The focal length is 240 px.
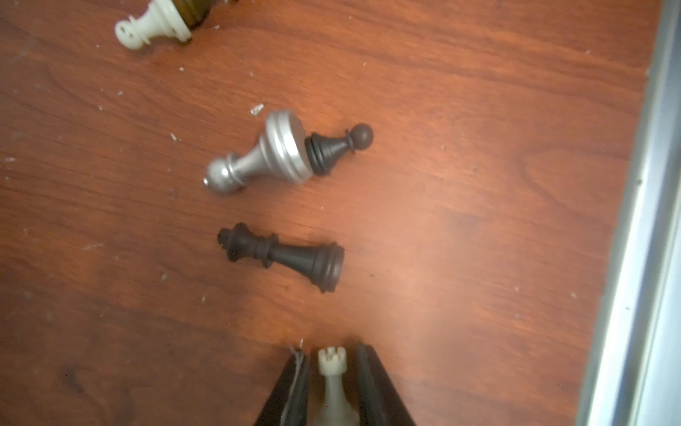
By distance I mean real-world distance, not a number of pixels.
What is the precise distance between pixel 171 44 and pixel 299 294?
112 millimetres

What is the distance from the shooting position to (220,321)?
10.0 cm

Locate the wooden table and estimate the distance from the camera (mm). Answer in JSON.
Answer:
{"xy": [479, 184], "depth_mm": 100}

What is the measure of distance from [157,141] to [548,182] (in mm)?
166

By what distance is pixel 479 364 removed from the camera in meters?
0.100

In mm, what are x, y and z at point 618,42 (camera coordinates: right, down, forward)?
(120, -69, 101)

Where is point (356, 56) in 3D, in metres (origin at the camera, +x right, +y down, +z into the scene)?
(0.008, -0.063, 0.100)

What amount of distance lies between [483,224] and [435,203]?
0.022 metres

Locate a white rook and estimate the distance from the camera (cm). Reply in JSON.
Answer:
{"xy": [332, 363], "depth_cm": 9.1}

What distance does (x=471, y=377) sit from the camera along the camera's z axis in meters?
0.100

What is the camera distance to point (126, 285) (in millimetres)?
101

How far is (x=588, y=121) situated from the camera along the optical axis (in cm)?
10.1

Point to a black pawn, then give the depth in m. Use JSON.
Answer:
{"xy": [335, 146], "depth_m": 0.089}

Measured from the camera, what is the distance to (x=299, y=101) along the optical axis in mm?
100

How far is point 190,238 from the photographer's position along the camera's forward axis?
100 mm

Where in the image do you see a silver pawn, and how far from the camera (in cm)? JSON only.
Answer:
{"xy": [265, 154], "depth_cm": 8.3}

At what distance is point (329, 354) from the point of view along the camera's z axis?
0.094 m

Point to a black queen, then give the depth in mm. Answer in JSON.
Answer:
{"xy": [283, 256], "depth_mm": 89}

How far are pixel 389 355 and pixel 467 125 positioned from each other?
9.6 centimetres
